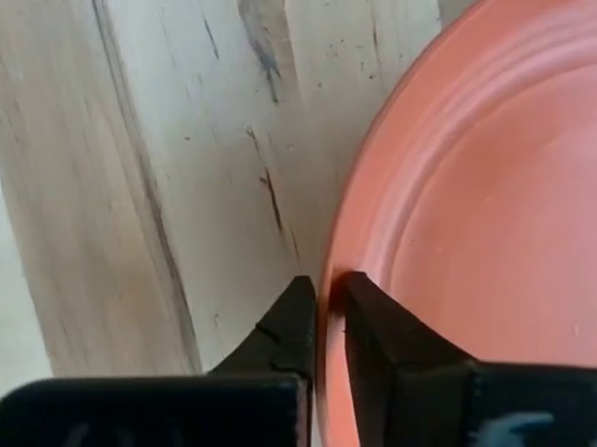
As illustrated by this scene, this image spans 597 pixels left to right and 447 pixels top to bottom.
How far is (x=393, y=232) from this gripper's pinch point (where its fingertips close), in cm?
2.5

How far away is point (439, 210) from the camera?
0.383ft

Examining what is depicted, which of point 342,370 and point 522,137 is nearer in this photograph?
point 342,370

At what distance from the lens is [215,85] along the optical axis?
113mm

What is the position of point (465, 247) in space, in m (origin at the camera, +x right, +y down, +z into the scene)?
(0.049, 0.007, 0.120)

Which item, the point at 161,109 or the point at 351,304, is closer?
the point at 351,304

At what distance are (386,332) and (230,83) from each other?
0.080 m

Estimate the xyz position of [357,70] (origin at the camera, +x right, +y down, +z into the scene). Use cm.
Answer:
(1.7, -4.4, 11.6)

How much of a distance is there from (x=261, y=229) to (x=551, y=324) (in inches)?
3.76

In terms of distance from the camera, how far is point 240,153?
0.115 m

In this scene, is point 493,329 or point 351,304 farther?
point 493,329

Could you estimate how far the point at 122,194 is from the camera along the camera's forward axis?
113 millimetres

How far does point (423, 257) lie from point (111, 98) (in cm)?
10.0

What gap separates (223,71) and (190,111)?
0.047 feet

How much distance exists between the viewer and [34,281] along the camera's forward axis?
0.372 feet

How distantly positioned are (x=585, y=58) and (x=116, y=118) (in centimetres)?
13.3

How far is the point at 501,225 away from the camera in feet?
0.397

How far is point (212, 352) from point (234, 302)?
0.055ft

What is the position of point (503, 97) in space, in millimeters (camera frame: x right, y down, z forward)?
(57, -35, 113)

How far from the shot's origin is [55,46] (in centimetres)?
10.8

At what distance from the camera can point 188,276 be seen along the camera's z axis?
117 mm

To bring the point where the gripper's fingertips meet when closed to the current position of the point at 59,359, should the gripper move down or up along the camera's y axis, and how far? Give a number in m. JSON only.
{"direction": "down", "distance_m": 0.022}

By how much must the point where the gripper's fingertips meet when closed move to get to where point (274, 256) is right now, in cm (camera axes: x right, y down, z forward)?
(-1.5, -0.9, 1.0)

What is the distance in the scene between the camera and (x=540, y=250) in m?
0.124

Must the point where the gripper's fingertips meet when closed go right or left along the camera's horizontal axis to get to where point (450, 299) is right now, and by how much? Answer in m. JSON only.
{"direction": "right", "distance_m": 0.038}
